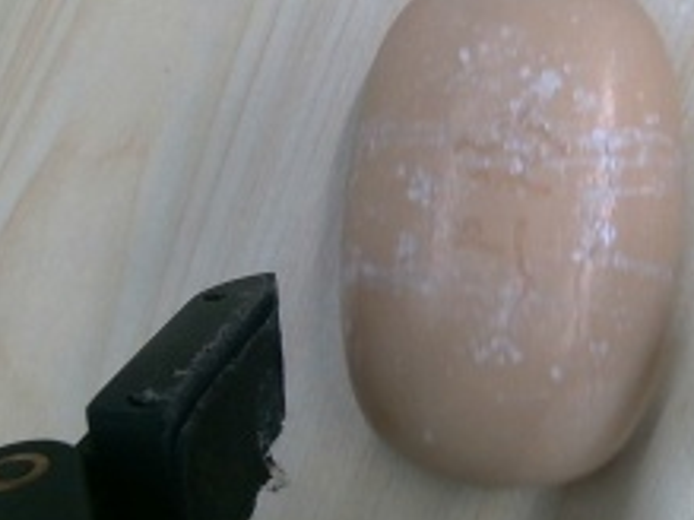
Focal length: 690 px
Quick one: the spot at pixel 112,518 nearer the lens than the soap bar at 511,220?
yes
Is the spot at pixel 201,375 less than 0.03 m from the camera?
no
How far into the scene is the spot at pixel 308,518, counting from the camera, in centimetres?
approx. 14 cm
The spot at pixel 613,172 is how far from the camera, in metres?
approx. 0.11 m
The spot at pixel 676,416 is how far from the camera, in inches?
approx. 5 in
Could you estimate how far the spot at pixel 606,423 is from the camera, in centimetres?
approx. 11 cm
